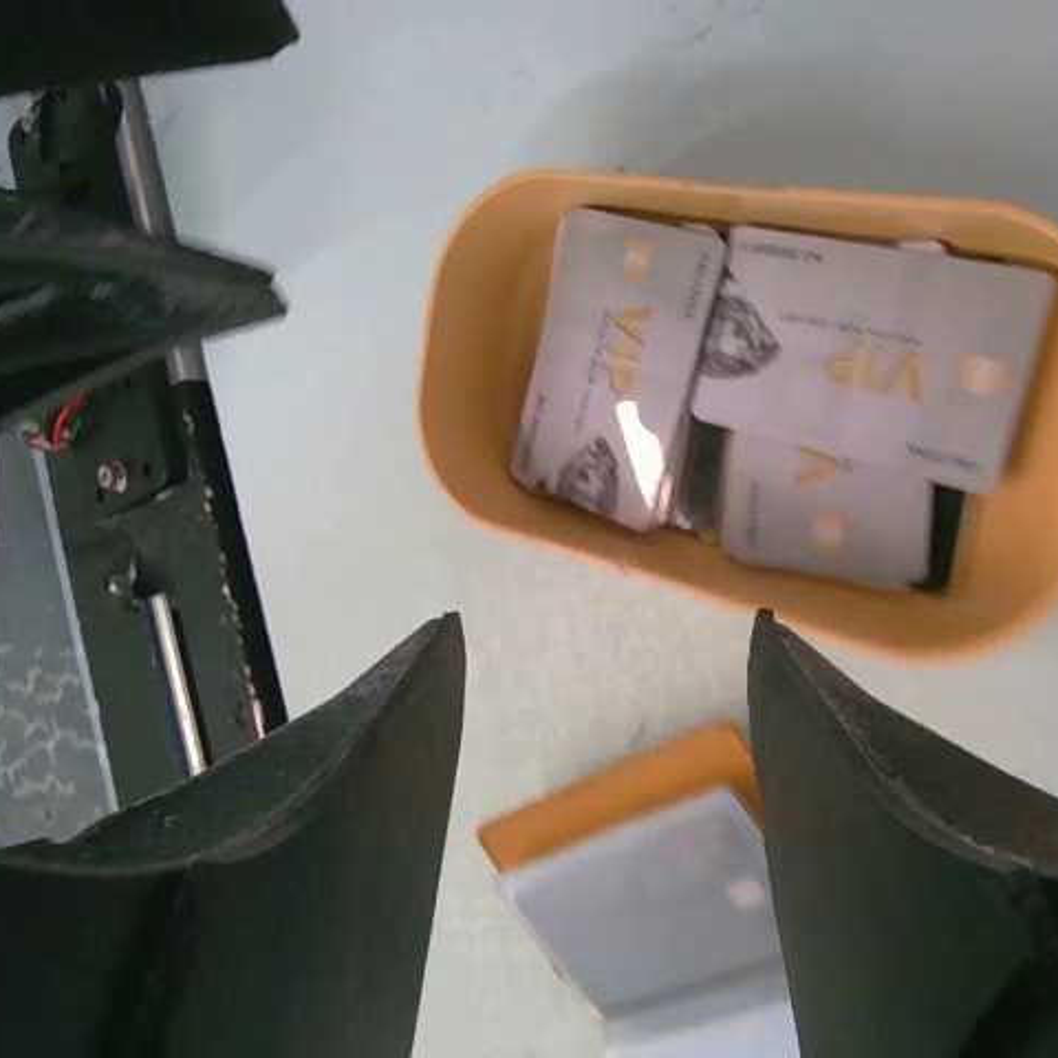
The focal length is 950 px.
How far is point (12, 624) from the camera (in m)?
0.504
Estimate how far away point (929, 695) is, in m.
0.256
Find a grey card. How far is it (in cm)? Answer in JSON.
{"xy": [635, 265], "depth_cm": 27.4}
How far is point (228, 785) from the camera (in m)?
0.083
